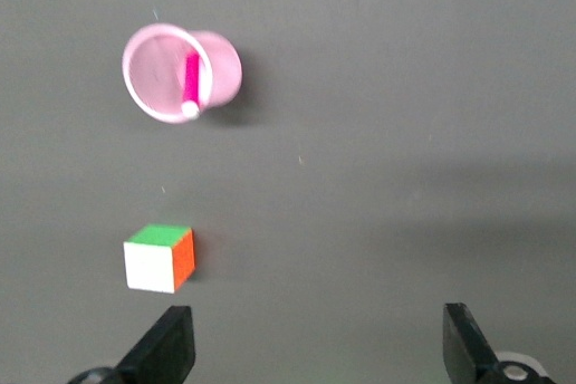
I need to know which of the pink marker at (x=191, y=97) and the pink cup is closer to the gripper fingertips.
Answer: The pink marker
